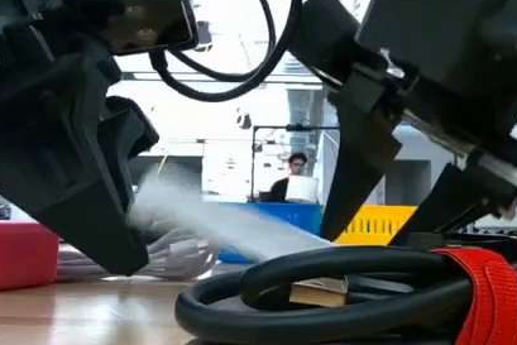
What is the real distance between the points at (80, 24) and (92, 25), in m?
0.011
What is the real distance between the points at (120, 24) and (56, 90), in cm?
5.5
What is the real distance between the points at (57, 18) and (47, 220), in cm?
7.7
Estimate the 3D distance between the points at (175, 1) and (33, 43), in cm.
6.0
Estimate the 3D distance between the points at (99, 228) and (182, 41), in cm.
10.3
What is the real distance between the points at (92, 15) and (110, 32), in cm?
1.4
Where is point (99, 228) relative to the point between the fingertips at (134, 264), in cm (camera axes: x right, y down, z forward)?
-0.8, -1.7, -1.4
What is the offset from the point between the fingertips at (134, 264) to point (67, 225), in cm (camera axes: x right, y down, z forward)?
-1.8, -1.8, -1.7
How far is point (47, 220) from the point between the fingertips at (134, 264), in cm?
3.7
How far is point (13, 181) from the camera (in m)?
0.148
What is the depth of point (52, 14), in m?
0.155
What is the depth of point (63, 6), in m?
0.155
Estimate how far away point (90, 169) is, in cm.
15.4
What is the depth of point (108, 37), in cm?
19.1
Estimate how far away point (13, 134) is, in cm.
15.2
